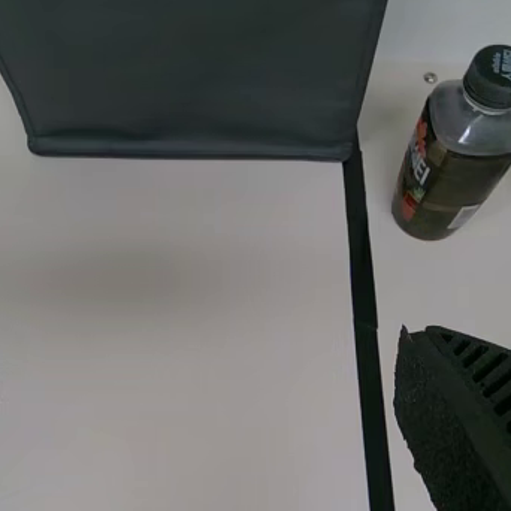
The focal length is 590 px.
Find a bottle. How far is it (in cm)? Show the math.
Location: (466, 142)
Opposite edges: (419, 119), (510, 165)
Size in the image = √((510 − 419)² + (165 − 119)²) = 102 px
Actual size ≈ 7.1 cm
Depth = focal length × actual size ÷ size in the image = 590 × 7.1 ÷ 102 = 41.1 cm
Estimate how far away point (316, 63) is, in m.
0.452
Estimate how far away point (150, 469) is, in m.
0.425
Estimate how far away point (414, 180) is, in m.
0.456
